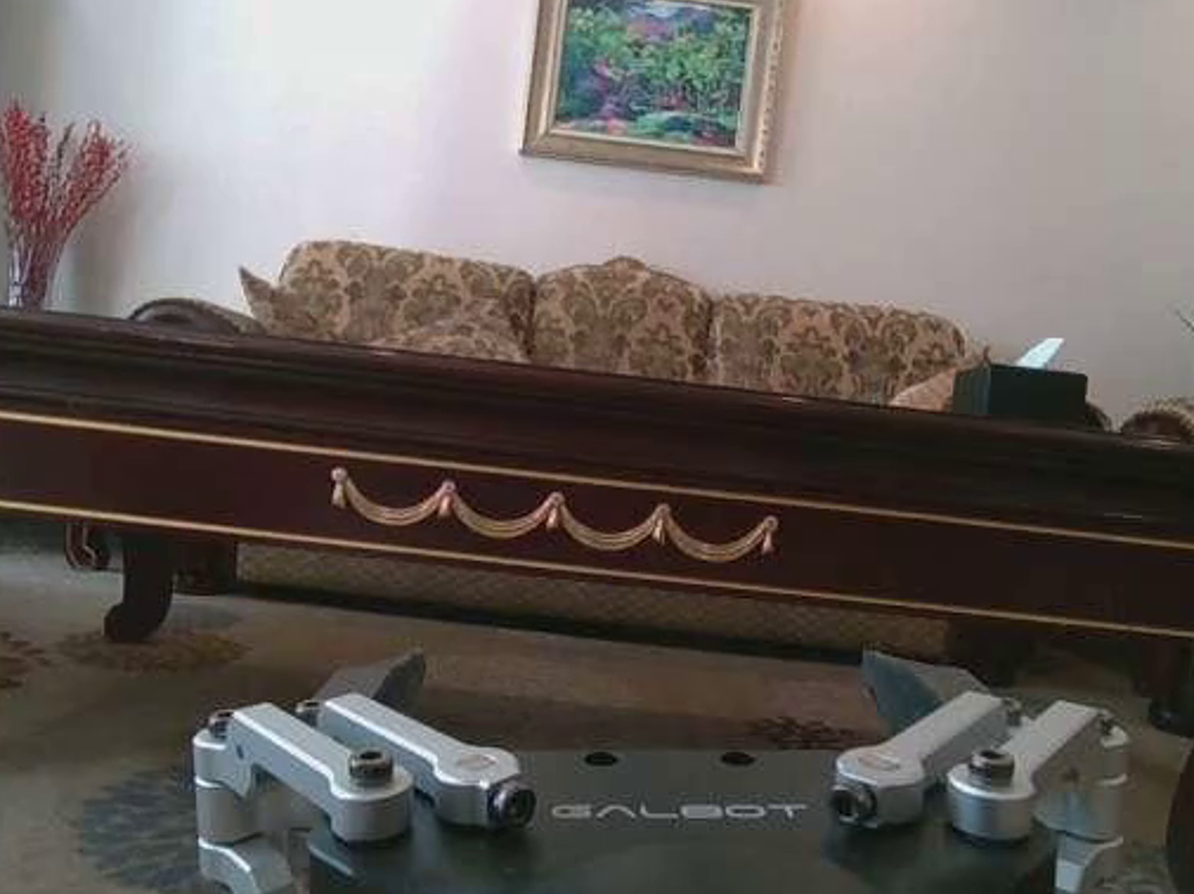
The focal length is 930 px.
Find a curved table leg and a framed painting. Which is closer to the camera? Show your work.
Curved table leg: pixel (135, 616), depth ≈ 166.0 cm
Framed painting: pixel (656, 60), depth ≈ 302.2 cm
Depths: 166.0 < 302.2
Closer: curved table leg
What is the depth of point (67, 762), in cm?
108.9
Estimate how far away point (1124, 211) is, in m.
3.03
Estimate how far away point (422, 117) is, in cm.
303.3
